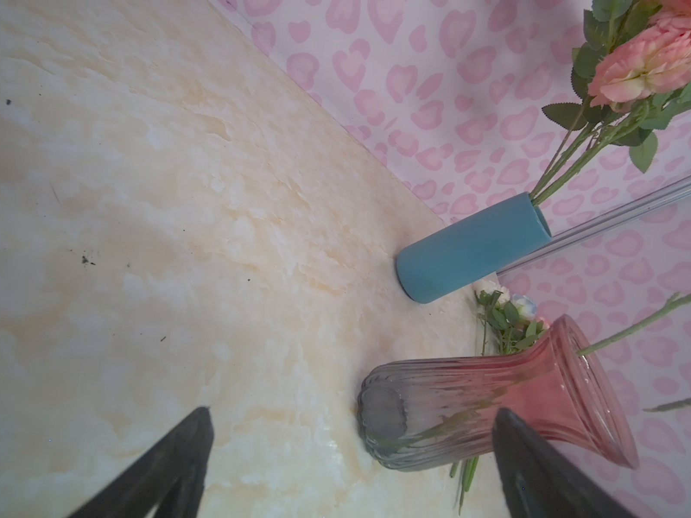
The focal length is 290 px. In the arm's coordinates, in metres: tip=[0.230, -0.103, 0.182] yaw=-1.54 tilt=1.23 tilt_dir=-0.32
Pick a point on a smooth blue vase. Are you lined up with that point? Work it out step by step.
Smooth blue vase: at (475, 249)
Where the gripper would land if lowered straight down: (165, 457)
Gap right in the picture ≈ 0.284 m
Gap up in the picture ≈ 0.234 m
Picture right, in the arm's axes = (cos(yaw), sin(yaw)) = (cos(-1.54), sin(-1.54)) = (0.031, -1.000)
Picture up, in the arm's axes = (-sin(yaw), cos(yaw)) = (1.000, 0.031)
Move = gap right · picture right + gap up · picture up = 0.284 · (0.031, -1.000) + 0.234 · (1.000, 0.031) = (0.243, -0.277) m
New position = tip + move = (0.230, -0.103) + (0.243, -0.277) = (0.473, -0.380) m
Distance to move = √(0.243² + (-0.277)²) = 0.368 m
Lined up (within 0.02 m)? 0.368 ≥ 0.02, so no
